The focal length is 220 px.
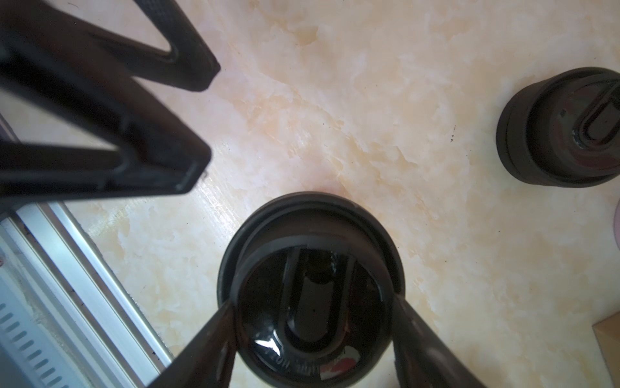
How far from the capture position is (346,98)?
0.200m

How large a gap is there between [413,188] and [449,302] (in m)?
0.119

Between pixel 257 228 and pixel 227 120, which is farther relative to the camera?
pixel 227 120

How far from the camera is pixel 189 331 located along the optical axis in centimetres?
22.2

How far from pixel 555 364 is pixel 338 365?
301 millimetres

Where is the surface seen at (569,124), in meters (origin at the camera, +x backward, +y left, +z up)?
(-0.164, -0.193, 0.042)

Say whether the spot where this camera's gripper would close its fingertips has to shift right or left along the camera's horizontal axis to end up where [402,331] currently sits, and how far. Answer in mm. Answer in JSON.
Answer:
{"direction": "right", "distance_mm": 32}

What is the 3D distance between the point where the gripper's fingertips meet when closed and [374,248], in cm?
3.7

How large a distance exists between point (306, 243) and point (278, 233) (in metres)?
0.013

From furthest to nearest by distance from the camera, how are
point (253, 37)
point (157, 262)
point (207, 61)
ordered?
point (157, 262) → point (253, 37) → point (207, 61)

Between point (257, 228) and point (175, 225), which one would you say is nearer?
point (257, 228)

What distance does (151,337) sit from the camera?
223mm

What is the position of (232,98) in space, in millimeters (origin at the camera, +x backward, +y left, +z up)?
(-199, 74, 74)

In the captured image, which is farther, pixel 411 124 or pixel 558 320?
pixel 558 320

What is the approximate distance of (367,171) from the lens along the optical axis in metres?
0.208

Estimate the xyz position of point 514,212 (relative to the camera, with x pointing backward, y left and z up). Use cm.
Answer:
(-21.3, -19.7, -2.6)

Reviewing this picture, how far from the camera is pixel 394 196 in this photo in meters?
0.210

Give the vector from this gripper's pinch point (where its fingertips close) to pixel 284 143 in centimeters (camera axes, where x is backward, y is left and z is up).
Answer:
(-11.0, 2.7, 8.7)

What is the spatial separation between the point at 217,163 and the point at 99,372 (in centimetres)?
23.9

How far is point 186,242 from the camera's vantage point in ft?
0.698

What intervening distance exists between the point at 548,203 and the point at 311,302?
26.4 cm

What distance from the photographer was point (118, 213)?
8.21 inches

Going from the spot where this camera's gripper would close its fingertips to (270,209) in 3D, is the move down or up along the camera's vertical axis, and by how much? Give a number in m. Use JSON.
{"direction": "up", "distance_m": 0.040}

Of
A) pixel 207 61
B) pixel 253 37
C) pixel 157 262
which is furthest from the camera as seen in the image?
pixel 157 262

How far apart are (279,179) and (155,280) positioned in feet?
0.517

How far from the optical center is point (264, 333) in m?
0.091

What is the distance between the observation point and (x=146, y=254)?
21.3 centimetres
